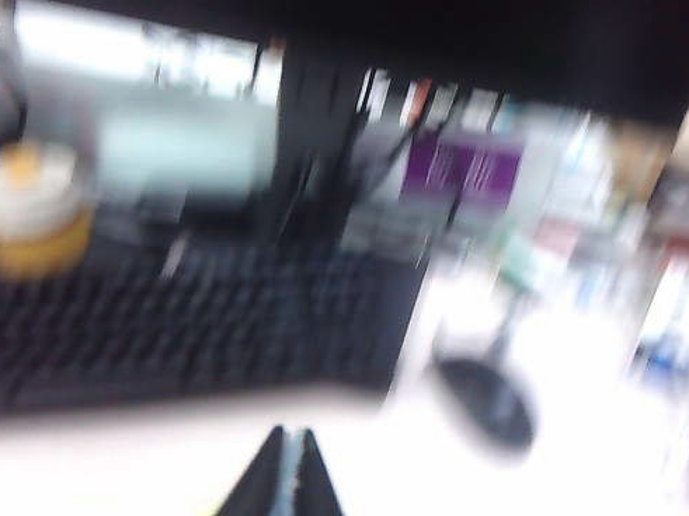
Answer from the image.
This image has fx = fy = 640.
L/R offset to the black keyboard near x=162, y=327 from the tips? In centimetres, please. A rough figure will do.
The lateral move that lines the hand up with the black keyboard near x=162, y=327 is 15 cm to the left.
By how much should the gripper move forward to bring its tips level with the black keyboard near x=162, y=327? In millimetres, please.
To be level with the black keyboard near x=162, y=327, the gripper must still advance 324 mm.
